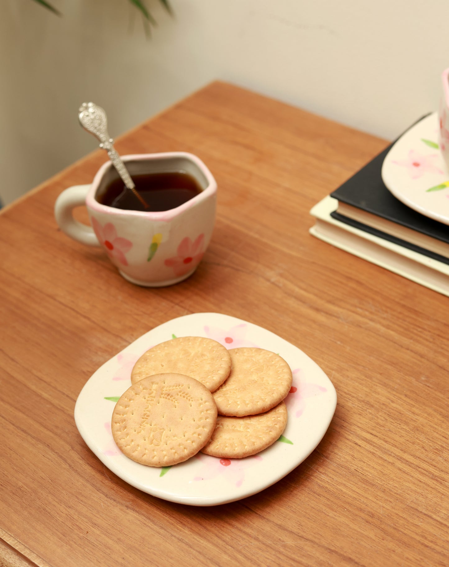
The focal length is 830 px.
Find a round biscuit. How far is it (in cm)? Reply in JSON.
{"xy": [163, 419], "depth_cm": 49.1}
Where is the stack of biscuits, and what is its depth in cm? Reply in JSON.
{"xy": [202, 403], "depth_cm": 49.3}
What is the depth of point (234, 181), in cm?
73.5
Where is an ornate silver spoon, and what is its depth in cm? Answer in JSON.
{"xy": [100, 132], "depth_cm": 61.7}
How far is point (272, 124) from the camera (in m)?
0.812
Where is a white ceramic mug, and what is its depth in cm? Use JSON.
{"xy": [145, 231], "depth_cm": 57.3}
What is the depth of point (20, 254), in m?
0.664
